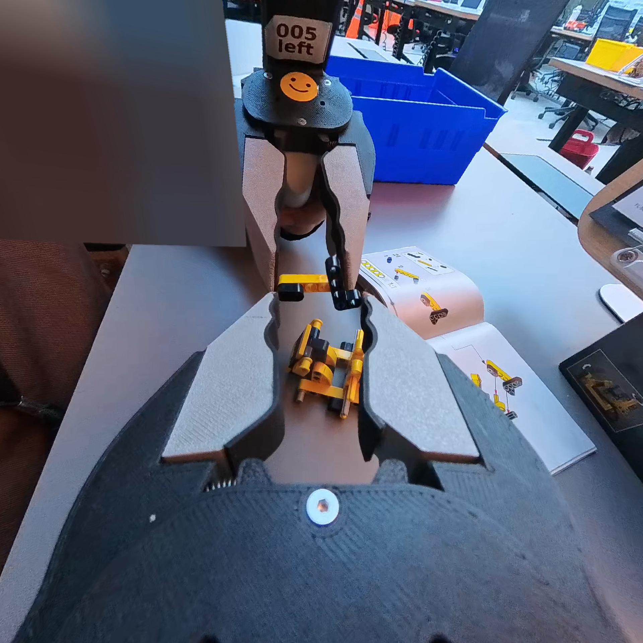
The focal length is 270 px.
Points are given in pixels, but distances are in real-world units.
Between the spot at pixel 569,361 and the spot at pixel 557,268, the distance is 16.0 cm.
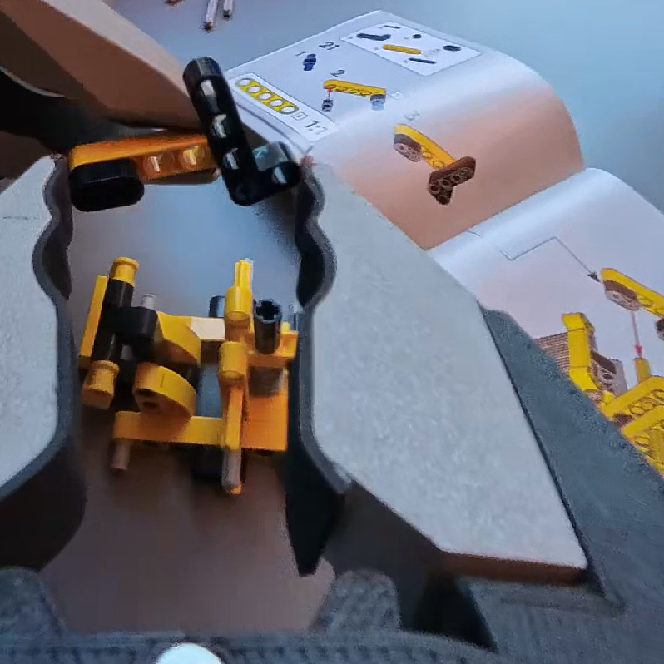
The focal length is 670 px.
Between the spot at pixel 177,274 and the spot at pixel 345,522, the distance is 16.3 cm.
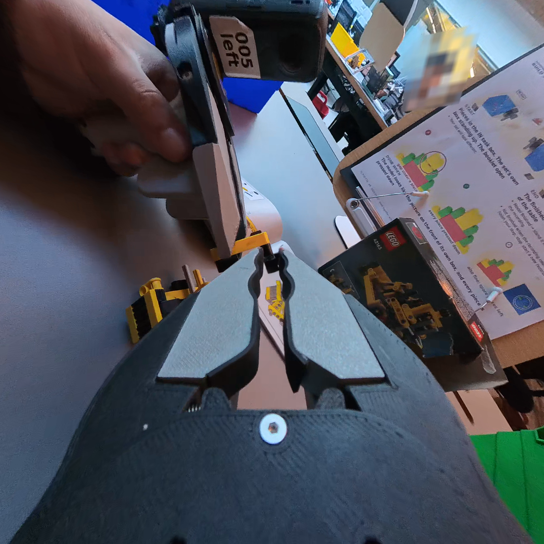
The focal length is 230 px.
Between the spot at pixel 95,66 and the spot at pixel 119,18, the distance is 20.8 cm.
